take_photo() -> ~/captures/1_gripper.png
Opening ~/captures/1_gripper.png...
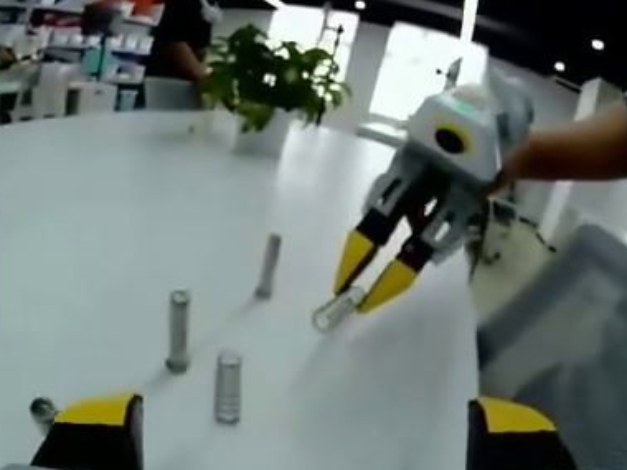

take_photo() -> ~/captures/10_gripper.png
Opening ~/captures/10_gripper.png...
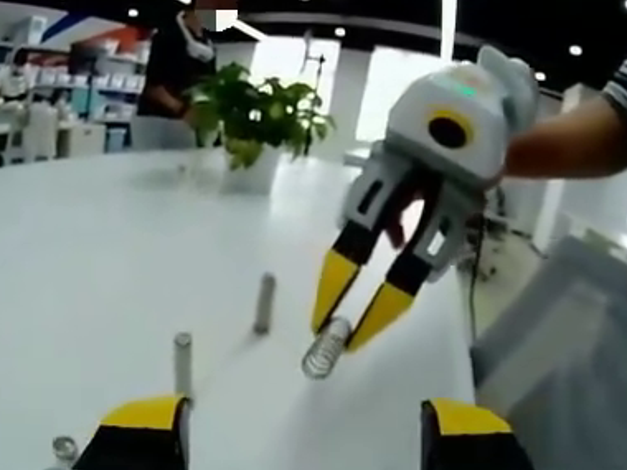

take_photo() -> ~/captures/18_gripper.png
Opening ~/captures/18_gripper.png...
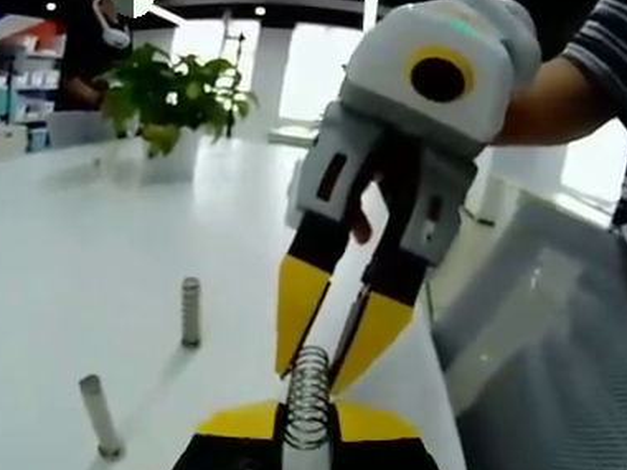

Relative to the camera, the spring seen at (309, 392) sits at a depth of 4.8 inches.
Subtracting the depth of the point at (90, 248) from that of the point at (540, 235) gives -3.9 inches.
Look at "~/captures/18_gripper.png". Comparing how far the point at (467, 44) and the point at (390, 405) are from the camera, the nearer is the point at (467, 44).
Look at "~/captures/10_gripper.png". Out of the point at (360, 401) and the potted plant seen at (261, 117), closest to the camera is the point at (360, 401).
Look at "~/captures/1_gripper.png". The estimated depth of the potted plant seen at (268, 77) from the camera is 30.8 inches.
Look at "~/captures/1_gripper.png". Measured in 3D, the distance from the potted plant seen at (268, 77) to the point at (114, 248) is 24.3 inches.
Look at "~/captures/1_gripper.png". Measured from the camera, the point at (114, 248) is 12.5 inches away.
